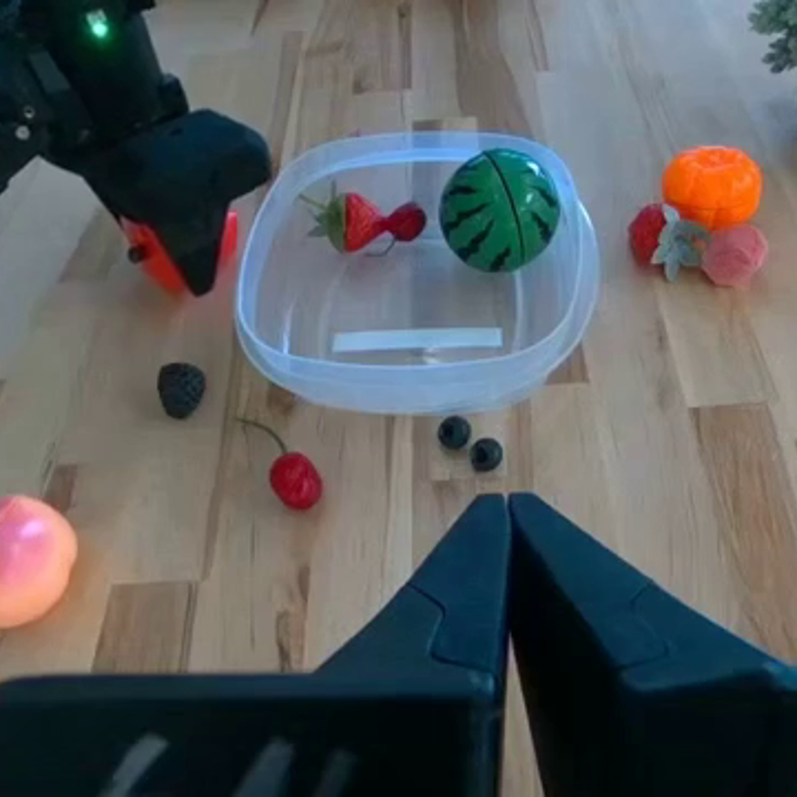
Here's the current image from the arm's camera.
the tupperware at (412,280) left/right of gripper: Left
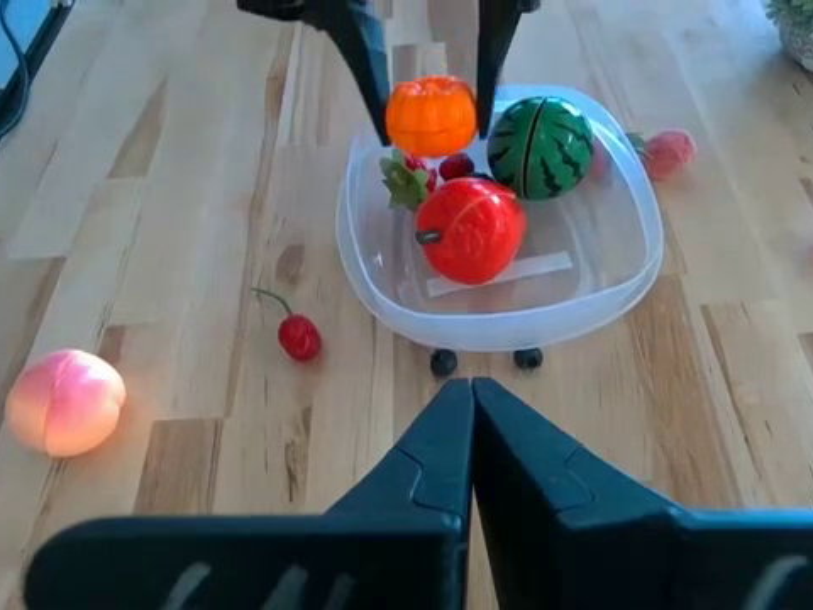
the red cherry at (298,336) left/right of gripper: Left
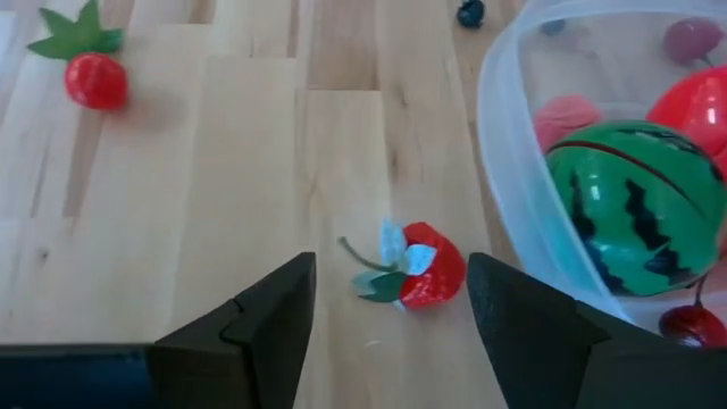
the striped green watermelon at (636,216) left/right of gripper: Right
